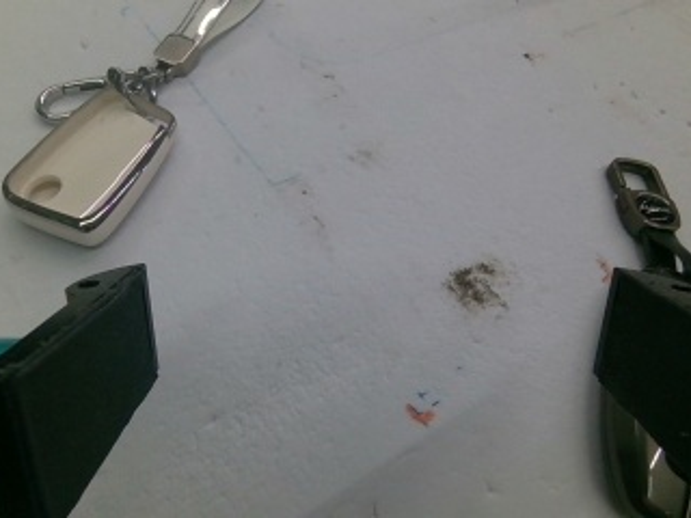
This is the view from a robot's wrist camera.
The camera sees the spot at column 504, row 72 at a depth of 0.251 meters.
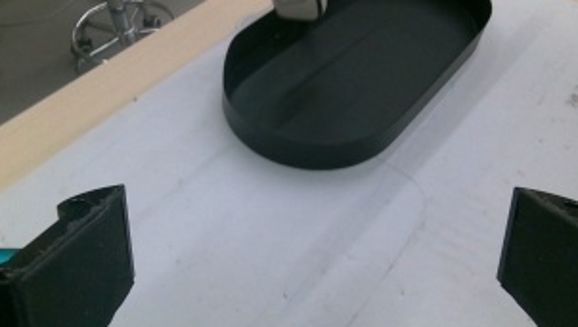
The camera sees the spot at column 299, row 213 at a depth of 0.282 meters.
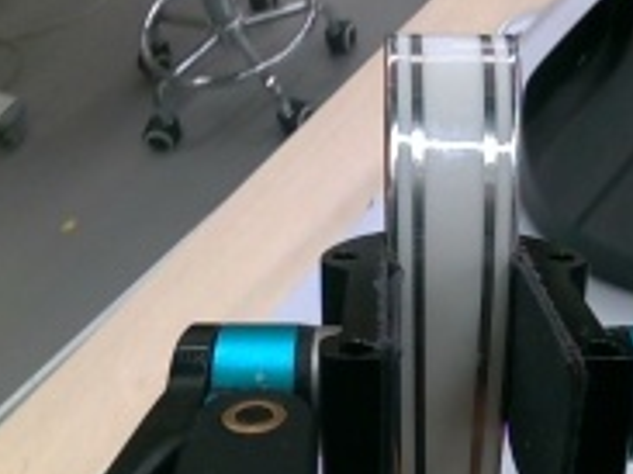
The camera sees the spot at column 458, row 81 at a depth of 0.089 meters.
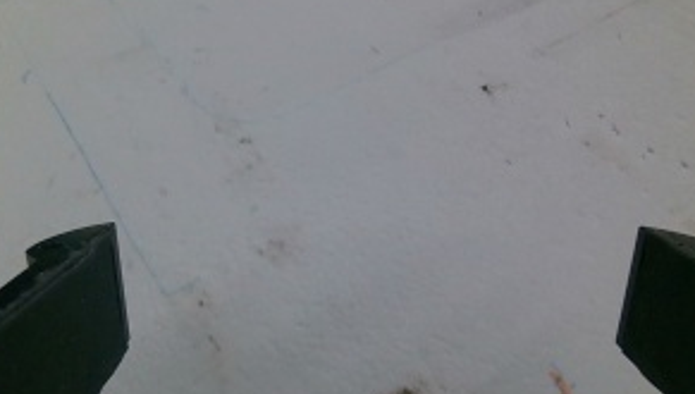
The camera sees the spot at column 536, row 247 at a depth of 0.198 meters.
